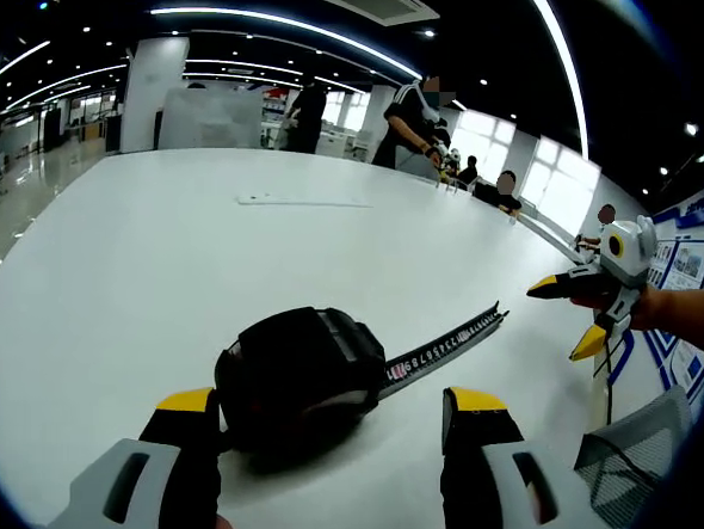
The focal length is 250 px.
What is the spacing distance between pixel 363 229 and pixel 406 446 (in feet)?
1.16

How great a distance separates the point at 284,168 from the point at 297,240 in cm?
44.8

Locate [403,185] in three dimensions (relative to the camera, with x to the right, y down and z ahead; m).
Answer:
(0.213, -0.323, 0.987)

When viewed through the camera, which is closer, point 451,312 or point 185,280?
point 185,280

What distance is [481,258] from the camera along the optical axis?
51.5 cm

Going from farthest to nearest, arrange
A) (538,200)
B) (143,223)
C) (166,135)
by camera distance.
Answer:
1. (538,200)
2. (166,135)
3. (143,223)

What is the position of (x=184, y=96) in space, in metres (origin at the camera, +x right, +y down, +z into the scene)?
(-0.655, -0.688, 0.674)

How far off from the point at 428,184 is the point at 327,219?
103.9 cm

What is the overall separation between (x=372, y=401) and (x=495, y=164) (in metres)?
6.23

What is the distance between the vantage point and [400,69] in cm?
405.8

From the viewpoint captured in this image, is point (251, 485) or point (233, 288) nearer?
point (251, 485)

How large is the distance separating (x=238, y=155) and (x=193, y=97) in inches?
15.70

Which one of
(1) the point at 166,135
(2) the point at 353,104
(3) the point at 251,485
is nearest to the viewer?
(3) the point at 251,485

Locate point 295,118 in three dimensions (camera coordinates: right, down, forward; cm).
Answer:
(-58.1, -155.1, 231.6)

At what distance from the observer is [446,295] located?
1.084 feet

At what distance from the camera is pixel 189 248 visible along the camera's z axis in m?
0.26

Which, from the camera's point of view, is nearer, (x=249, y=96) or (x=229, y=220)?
(x=229, y=220)

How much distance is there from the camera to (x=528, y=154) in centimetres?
417.3

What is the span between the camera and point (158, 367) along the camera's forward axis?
0.427 feet

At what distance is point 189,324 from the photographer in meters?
0.17

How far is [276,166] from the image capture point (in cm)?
70.2

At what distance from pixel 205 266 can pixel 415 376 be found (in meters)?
0.23

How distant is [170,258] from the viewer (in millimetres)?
230
